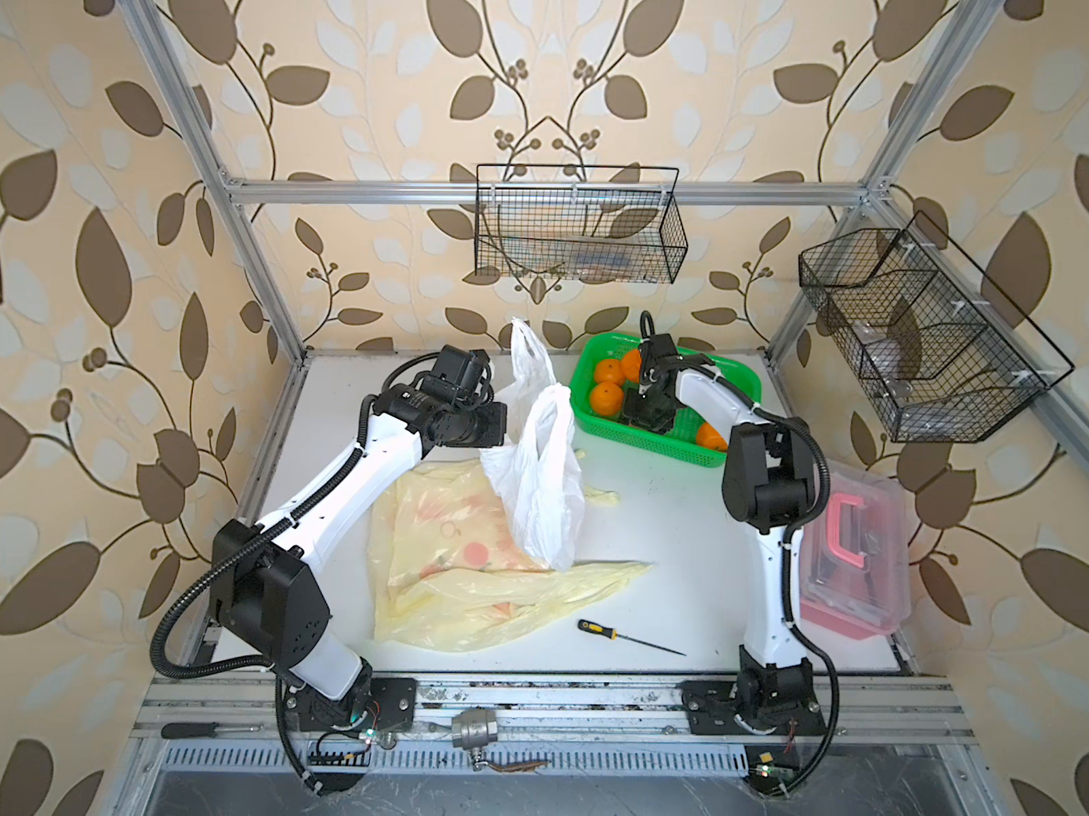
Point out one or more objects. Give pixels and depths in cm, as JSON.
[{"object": "black handled tool on rail", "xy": [171, 730], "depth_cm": 72.4}, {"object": "metal cylinder fitting", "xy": [473, 728], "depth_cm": 70.0}, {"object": "yellow black screwdriver", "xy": [588, 625], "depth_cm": 82.2}]
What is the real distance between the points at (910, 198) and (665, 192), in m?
0.41
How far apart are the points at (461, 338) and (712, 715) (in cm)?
89.4
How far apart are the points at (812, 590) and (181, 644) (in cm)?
103.5
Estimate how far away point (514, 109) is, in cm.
83.9
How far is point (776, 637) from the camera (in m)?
0.64
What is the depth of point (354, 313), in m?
1.17
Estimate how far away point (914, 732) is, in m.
0.75
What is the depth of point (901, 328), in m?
0.83
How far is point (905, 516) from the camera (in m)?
0.83
